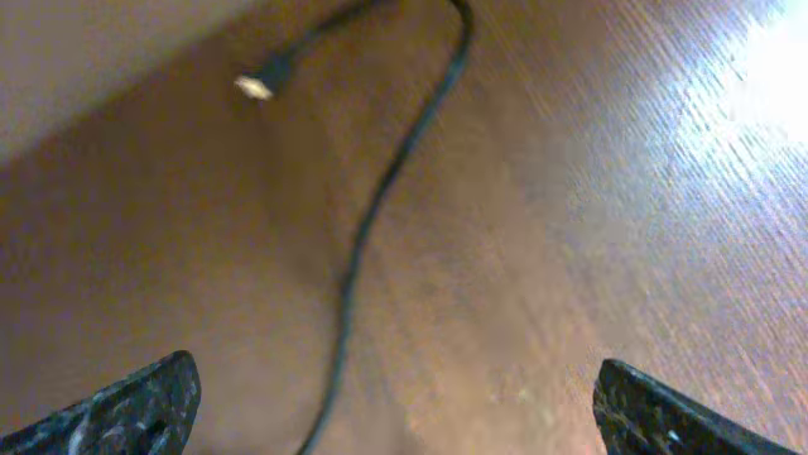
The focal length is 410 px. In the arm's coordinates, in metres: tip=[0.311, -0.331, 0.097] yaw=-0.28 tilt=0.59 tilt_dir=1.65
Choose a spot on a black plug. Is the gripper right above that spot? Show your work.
Black plug: at (259, 84)
Where the gripper would land: (451, 325)
Offset right in the picture ≈ -0.111 m
Offset up in the picture ≈ 0.133 m
Picture right, in the arm's axes = (cos(yaw), sin(yaw)) = (cos(-0.28), sin(-0.28)) = (0.961, -0.276)
Picture up, in the arm's axes = (-sin(yaw), cos(yaw)) = (0.276, 0.961)
Move = offset right * picture right + offset up * picture up = -0.111 * (0.961, -0.276) + 0.133 * (0.276, 0.961) = (-0.070, 0.158) m
Target = tip + move = (0.311, -0.331) + (-0.070, 0.158) = (0.241, -0.173) m
Length of the move = sqrt((-0.070)^2 + 0.158^2) = 0.173 m
Lined up (within 0.02 m)? 0.173 >= 0.02, so no
